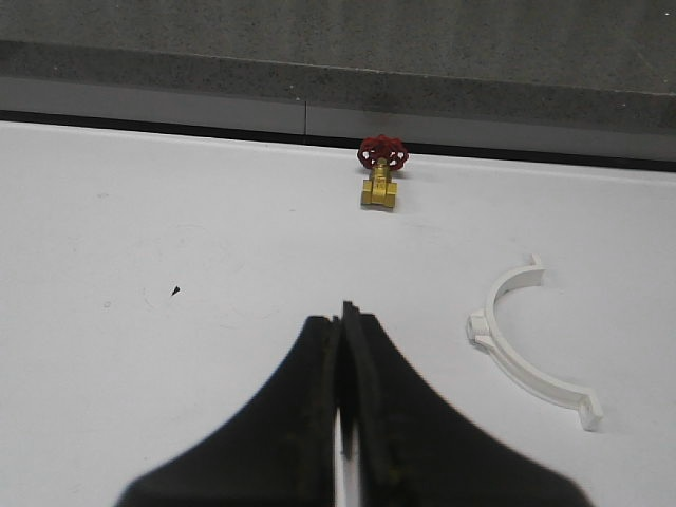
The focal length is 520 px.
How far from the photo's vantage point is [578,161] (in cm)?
59.1

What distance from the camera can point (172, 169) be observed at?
54.4cm

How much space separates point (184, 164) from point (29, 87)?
19.3 cm

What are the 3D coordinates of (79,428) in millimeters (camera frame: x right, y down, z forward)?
(-166, 127, 335)

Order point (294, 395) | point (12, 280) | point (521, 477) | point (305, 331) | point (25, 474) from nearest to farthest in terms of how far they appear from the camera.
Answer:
point (521, 477), point (294, 395), point (305, 331), point (25, 474), point (12, 280)

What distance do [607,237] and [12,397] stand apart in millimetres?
511

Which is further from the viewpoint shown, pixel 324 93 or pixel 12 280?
pixel 324 93

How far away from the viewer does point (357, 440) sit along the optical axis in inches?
3.47

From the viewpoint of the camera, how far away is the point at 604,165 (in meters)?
0.592

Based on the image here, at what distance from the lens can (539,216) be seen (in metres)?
0.520

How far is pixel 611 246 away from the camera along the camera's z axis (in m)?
0.492

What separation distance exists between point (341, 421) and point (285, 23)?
1.849ft

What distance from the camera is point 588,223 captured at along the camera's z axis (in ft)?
1.691

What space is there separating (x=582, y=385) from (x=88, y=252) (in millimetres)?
410

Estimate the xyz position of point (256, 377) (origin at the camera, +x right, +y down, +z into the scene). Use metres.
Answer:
(-0.059, 0.105, 0.369)

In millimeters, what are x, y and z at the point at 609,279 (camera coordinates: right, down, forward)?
(239, 43, 460)

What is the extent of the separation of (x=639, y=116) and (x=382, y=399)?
0.565 meters

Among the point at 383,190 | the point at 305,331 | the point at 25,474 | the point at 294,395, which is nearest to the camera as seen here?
the point at 294,395

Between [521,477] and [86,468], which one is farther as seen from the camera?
[86,468]

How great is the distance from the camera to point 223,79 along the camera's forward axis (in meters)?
0.543

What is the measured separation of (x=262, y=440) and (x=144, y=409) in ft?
1.032

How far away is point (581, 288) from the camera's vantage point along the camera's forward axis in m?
0.450

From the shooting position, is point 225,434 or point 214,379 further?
point 214,379
